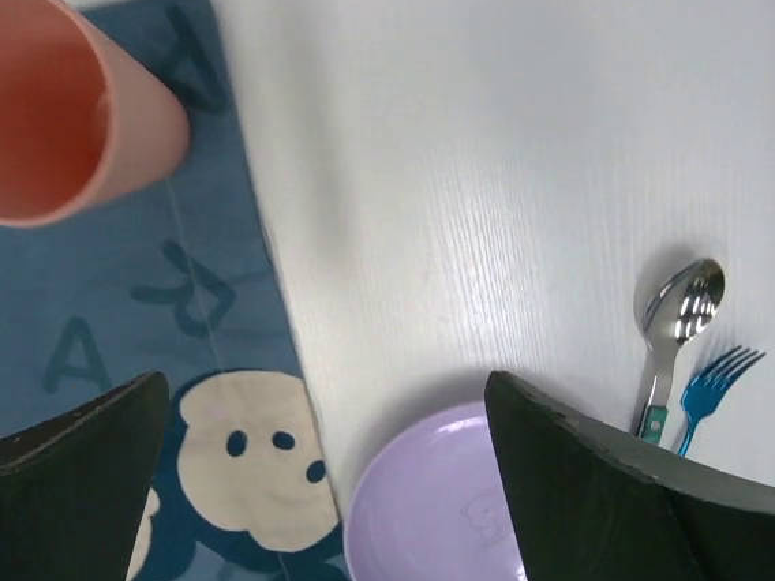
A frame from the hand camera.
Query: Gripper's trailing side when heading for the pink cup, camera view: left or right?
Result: Right.
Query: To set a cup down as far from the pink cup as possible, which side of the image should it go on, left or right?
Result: Right.
